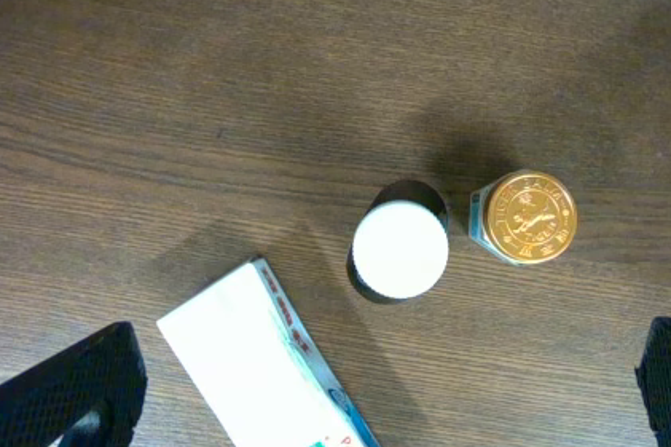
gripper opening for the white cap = 1.2 inches
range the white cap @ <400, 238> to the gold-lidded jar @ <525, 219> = 3.1 inches
